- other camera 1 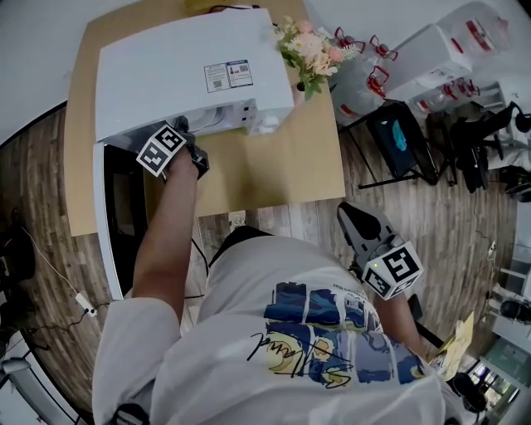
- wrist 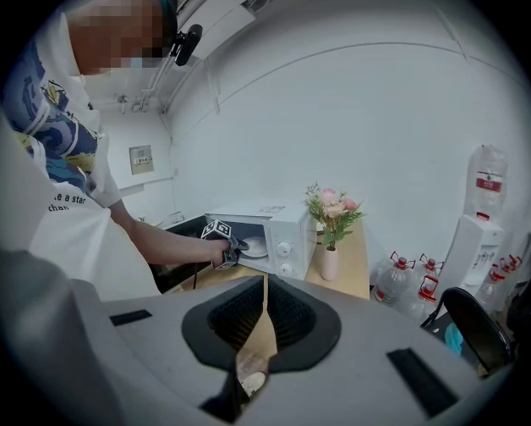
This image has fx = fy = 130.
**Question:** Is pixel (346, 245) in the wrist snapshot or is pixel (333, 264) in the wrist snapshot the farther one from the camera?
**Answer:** Pixel (346, 245) in the wrist snapshot is more distant.

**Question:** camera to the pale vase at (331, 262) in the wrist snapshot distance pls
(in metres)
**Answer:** Around 0.376 m.

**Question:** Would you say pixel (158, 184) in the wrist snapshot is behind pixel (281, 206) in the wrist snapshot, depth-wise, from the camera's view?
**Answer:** Yes

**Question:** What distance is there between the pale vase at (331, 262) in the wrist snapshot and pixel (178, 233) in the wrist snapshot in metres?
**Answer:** Roughly 0.566 m.

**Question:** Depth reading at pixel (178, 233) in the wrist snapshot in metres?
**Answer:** Approximately 0.449 m.

